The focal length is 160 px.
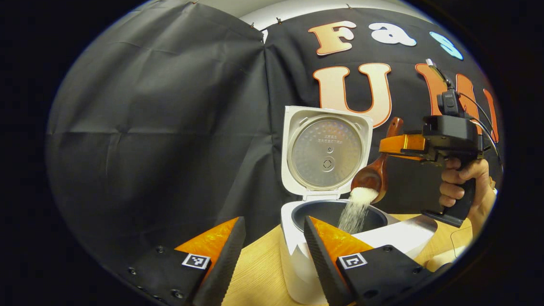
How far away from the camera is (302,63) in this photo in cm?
66.0

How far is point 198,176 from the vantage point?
0.517 meters

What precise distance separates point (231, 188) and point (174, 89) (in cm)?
49.1

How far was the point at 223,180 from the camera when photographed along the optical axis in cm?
58.8

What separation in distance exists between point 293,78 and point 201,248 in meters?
0.828

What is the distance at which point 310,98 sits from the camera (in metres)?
0.648

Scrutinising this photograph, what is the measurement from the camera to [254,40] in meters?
0.763

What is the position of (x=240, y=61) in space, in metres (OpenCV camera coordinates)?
(-0.164, -0.530, 0.644)

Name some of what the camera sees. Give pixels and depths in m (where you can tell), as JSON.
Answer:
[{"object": "wooden table", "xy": [259, 280]}, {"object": "wooden spoon", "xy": [373, 176]}, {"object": "dark inner pot", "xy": [321, 212], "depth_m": 0.359}, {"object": "white container", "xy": [410, 237]}, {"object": "white rice cooker", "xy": [297, 266]}]

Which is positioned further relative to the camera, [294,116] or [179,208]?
[179,208]

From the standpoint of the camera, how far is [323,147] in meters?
0.364

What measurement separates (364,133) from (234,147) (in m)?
0.492

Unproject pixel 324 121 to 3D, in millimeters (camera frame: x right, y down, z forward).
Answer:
(123, -85, 341)

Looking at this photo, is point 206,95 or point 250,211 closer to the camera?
point 206,95

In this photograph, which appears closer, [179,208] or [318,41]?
[179,208]

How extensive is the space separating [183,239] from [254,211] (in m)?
0.352

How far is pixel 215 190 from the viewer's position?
56.2cm

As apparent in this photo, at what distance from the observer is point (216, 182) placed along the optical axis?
566 mm
